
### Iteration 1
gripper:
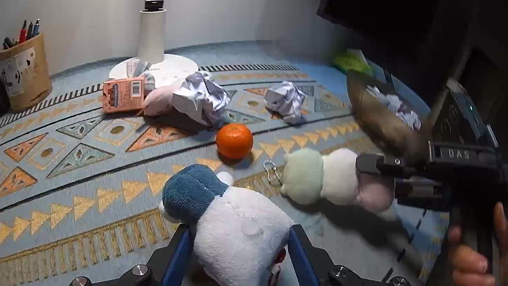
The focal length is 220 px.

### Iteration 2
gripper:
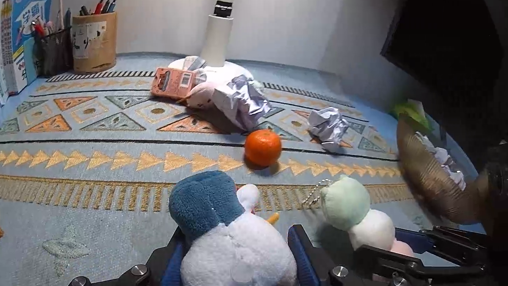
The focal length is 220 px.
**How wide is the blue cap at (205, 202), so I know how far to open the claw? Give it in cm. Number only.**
3.4

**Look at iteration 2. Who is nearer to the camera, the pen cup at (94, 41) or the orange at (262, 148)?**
orange

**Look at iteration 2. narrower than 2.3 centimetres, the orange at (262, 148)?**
no

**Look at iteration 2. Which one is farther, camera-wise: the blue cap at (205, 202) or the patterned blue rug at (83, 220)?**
patterned blue rug

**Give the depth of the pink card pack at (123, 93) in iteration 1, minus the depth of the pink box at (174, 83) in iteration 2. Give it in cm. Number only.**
-3.6

